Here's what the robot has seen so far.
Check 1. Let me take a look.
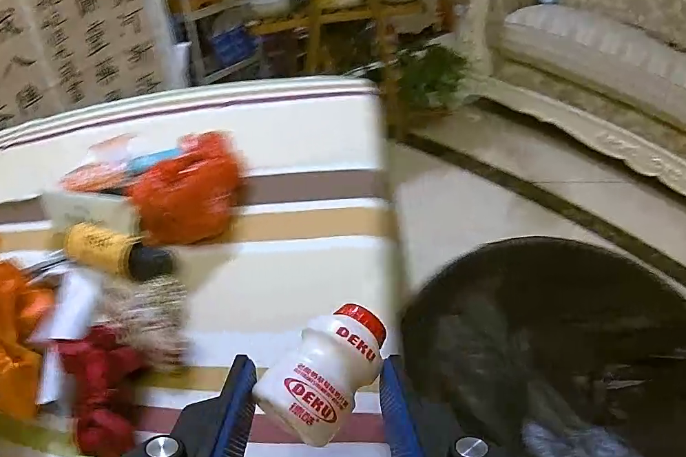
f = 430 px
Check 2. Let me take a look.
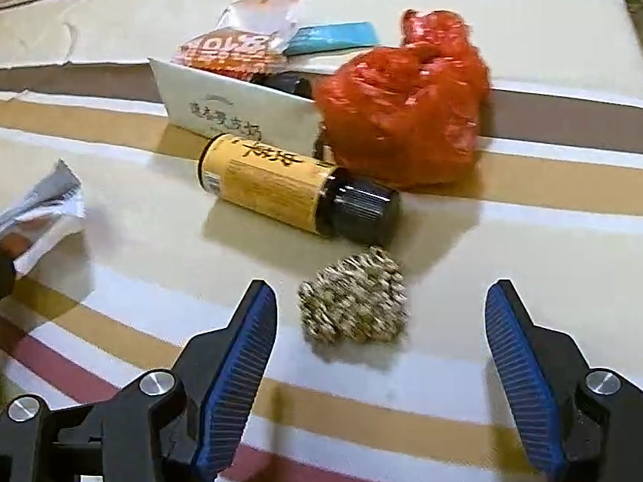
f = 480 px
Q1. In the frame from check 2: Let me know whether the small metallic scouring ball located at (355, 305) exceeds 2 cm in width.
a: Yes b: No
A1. a

